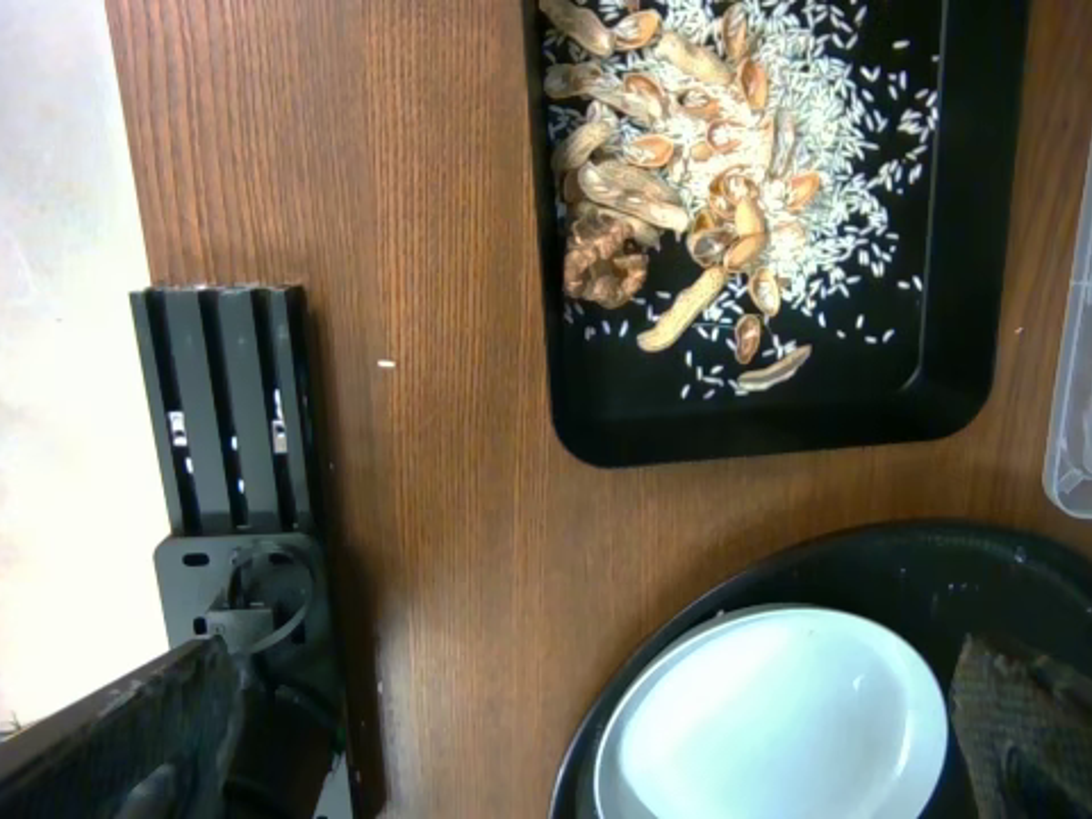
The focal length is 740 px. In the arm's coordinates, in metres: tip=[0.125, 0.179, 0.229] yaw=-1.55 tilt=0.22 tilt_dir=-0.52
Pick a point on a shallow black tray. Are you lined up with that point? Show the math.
Shallow black tray: at (947, 581)
Going straight down, the gripper lands at: (537, 347)
Offset right in the picture ≈ 0.208 m
Offset up in the picture ≈ -0.123 m
Picture right, in the arm's axes = (cos(yaw), sin(yaw)) = (cos(-1.55), sin(-1.55)) = (0.021, -1.000)
Picture up, in the arm's axes = (-sin(yaw), cos(yaw)) = (1.000, 0.021)
Move = offset right × picture right + offset up × picture up = 0.208 × (0.021, -1.000) + (-0.123) × (1.000, 0.021) = (-0.119, -0.211) m
Target = tip + move = (0.125, 0.179) + (-0.119, -0.211) = (0.006, -0.032) m
Distance to move = √((-0.119)² + (-0.211)²) = 0.242 m
Lined up (within 0.02 m)? 0.242 ≥ 0.02, so no
